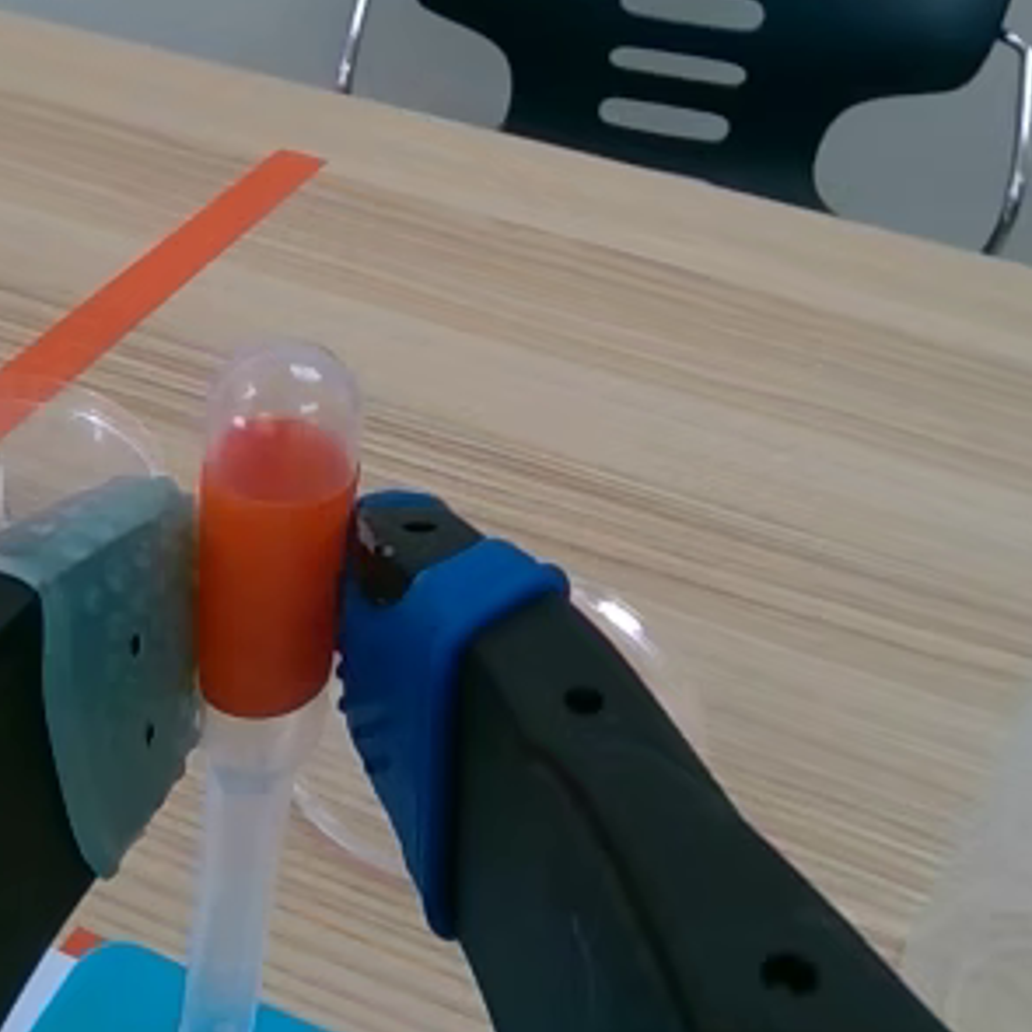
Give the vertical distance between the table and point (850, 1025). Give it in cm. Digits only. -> 16.4
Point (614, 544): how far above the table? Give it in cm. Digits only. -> 0.0
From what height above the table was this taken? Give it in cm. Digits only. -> 21.7
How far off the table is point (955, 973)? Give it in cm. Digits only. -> 2.1
